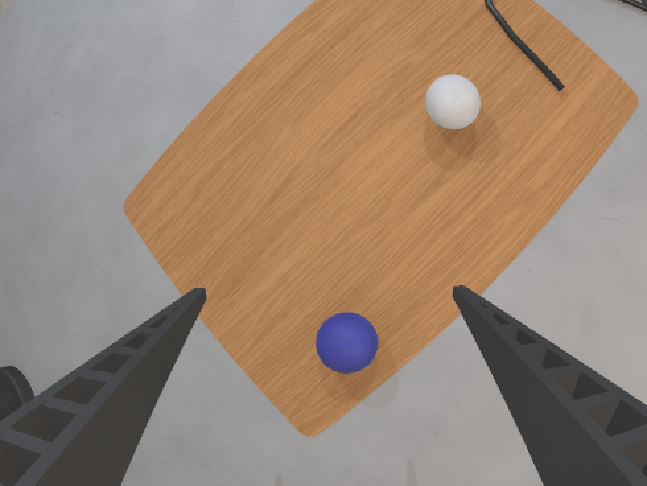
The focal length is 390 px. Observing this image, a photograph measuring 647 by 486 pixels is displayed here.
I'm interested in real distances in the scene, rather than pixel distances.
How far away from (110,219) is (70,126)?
0.13 meters

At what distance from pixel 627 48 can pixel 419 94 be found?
204mm

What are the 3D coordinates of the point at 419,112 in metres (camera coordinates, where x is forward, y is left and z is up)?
(0.278, -0.072, 0.098)

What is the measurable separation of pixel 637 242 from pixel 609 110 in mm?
108

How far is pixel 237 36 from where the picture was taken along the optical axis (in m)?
0.32

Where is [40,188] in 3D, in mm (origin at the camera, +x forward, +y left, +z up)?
(366, 327, 57)

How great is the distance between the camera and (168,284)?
12.62 inches

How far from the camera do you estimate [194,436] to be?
12.29 inches

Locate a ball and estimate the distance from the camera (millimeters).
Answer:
[346,342], 243 millimeters

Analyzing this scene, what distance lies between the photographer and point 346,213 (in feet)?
0.94

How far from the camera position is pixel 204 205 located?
31.4 cm

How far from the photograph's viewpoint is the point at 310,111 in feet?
0.97

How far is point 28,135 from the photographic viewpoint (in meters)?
0.38

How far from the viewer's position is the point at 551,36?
0.832 feet

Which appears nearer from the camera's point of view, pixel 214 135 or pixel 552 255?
pixel 552 255

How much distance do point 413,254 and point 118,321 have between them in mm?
274
